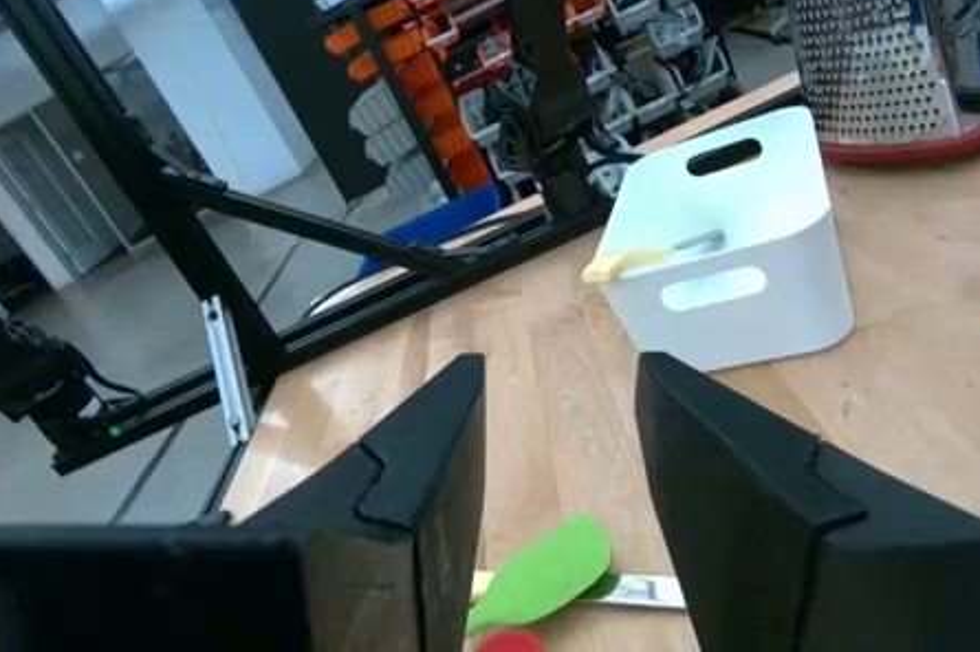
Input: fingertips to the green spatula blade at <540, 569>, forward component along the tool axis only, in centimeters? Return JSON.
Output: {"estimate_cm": 18.1}
